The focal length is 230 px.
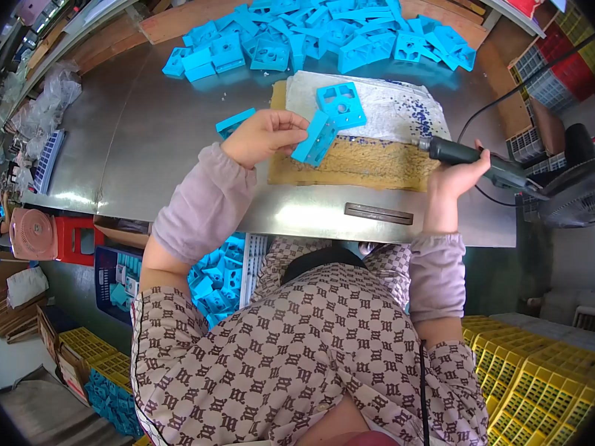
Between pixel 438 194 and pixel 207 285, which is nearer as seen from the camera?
pixel 438 194

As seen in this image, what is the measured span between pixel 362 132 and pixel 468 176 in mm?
224

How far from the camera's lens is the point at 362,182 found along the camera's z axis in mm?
424

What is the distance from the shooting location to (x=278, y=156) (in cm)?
42.9

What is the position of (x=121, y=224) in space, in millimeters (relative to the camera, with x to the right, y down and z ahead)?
(-919, 14, 935)

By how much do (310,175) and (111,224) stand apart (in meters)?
1.249

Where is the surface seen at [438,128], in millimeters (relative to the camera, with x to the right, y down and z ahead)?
(308, -205, 399)

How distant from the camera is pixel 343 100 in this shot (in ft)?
1.310

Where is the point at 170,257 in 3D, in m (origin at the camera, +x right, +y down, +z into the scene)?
(-0.183, 0.050, 0.293)

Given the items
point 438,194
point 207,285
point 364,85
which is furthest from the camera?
point 207,285

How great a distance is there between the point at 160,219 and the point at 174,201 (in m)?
0.040

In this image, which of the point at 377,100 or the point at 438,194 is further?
the point at 377,100

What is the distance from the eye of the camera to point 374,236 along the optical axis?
430 millimetres

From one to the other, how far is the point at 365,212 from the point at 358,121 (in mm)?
179

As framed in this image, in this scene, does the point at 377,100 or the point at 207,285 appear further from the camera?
the point at 207,285

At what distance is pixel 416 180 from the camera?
1.375 feet

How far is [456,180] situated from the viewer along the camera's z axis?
0.288 meters

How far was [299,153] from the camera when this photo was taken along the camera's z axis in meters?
0.315

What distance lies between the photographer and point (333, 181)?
42.9cm

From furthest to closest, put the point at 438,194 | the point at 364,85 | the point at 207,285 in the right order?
the point at 207,285, the point at 364,85, the point at 438,194

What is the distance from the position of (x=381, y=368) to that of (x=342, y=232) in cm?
27.3

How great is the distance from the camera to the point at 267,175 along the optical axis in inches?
17.76

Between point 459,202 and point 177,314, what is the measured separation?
593mm
